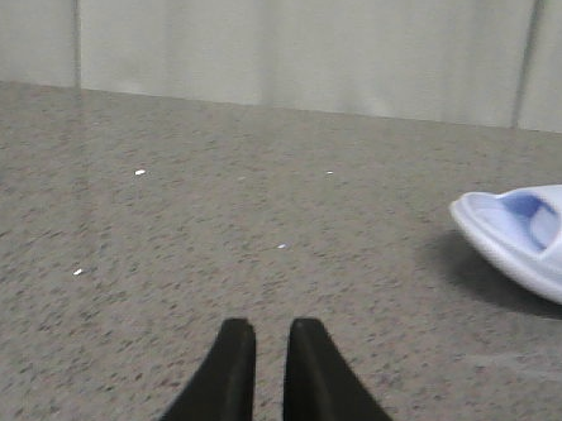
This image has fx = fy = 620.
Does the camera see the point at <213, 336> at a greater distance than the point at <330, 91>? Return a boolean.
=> False
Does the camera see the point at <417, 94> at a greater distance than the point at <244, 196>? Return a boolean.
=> True
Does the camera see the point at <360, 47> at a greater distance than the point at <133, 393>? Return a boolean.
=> True
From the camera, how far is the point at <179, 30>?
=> 58.5 centimetres
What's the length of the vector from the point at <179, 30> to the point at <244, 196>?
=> 23.7 centimetres
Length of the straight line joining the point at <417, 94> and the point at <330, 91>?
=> 8.7 centimetres
